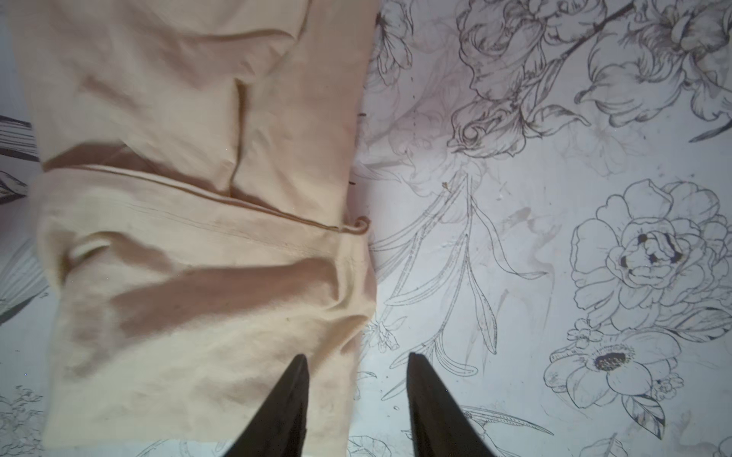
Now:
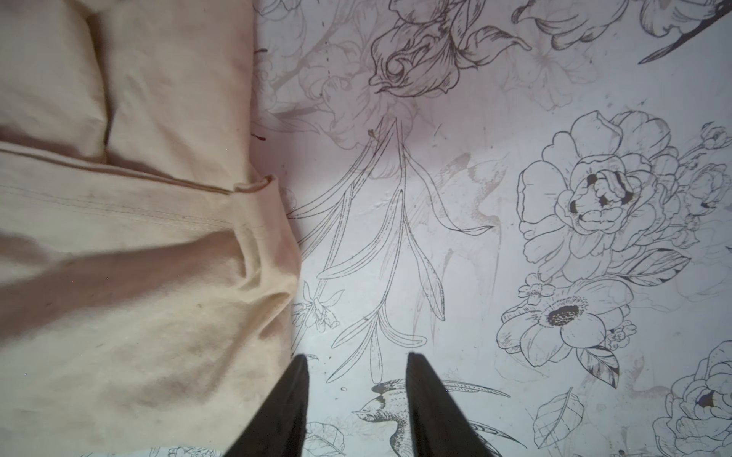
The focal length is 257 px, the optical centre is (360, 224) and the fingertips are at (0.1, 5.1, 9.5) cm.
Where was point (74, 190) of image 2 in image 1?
[207, 216]
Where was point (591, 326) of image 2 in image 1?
[638, 374]
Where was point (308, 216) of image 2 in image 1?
[383, 249]
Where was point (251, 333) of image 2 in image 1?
[334, 348]
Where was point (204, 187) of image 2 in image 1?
[304, 221]
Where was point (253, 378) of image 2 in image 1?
[328, 388]
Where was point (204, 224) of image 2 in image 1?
[300, 250]
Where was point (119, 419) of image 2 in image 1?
[209, 410]
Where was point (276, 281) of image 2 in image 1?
[360, 306]
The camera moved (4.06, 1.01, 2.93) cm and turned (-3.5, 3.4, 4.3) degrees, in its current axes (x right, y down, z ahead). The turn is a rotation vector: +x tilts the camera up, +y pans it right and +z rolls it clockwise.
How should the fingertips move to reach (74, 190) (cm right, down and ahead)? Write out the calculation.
Match in image 1: (207, 216)
Lens distortion: small
Without the rotation = (207, 216) rotated by (3.5, -3.4, -4.3) degrees = (184, 212)
Parallax in x = 184 − 74 = 110 px
Pixels from centre = 184 − 360 = -176 px
Depth = (focal length × move right − pixels from centre × move ahead) ÷ parallax = (257 × 4.06 − (-176) × 2.93) ÷ 110 = (1043.42 − (-515.68)) ÷ 110 = 1559.1 ÷ 110 = 14.2 cm
Right of the camera ≈ -15.8 cm
Down from the camera ≈ -1.7 cm
From the fingertips = (right, down, depth) − fingertips = (-15.8, -1.7, 14.2) − (0.1, 5.1, 9.5) = (-15.9, -6.8, 4.7) cm
Between the fingers? no
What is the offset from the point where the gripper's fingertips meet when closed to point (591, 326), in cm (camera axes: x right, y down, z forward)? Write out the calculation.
Match in image 1: (638, 374)
Lens distortion: small
Without the rotation = (638, 374) rotated by (3.5, -3.4, -4.3) degrees = (608, 327)
Parallax in x = 608 − 591 = 17 px
Pixels from centre = 608 − 360 = 248 px
Depth = (focal length × move right − pixels from centre × move ahead) ÷ parallax = (257 × 4.06 − 248 × 2.93) ÷ 17 = (1043.42 − 726.64) ÷ 17 = 316.78 ÷ 17 = 18.6 cm
Right of the camera ≈ 16.8 cm
Down from the camera ≈ 6.9 cm
From the fingertips = (right, down, depth) − fingertips = (16.8, 6.9, 18.6) − (0.1, 5.1, 9.5) = (16.7, 1.8, 9.1) cm
Between the fingers? no
